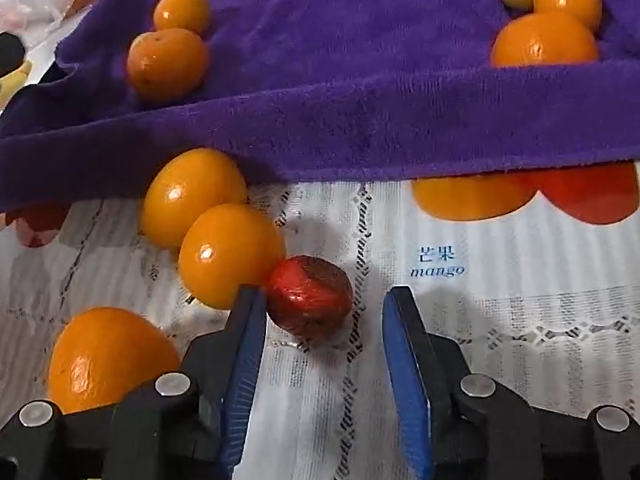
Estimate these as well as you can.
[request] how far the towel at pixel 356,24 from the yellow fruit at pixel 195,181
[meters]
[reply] 0.124 meters
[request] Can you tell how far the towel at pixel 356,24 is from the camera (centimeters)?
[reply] 22.3 centimeters
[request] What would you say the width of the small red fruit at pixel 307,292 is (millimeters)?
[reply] 24 millimeters
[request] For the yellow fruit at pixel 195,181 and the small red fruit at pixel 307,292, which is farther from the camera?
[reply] the yellow fruit
